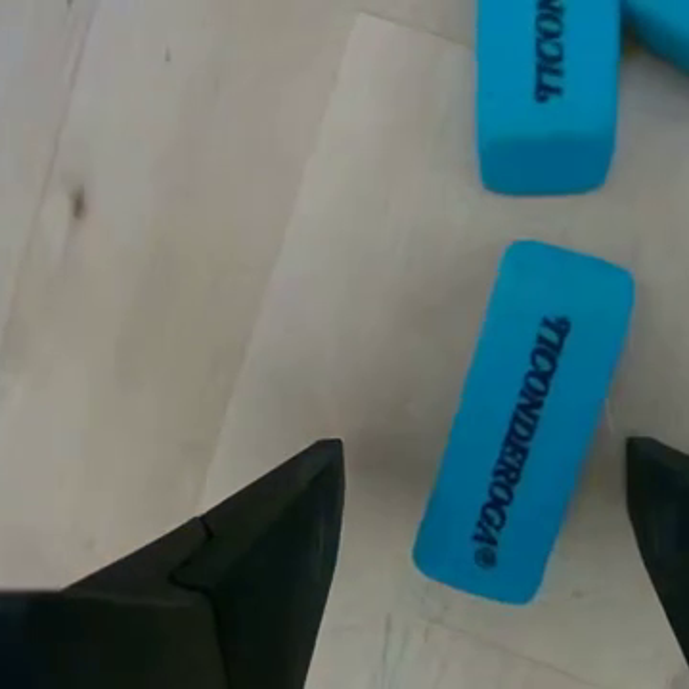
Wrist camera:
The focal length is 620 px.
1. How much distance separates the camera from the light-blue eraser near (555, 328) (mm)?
It's roughly 90 mm from the lens.
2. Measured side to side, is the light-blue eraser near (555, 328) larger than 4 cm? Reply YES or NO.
NO
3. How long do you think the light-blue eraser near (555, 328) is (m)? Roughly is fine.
0.05 m.
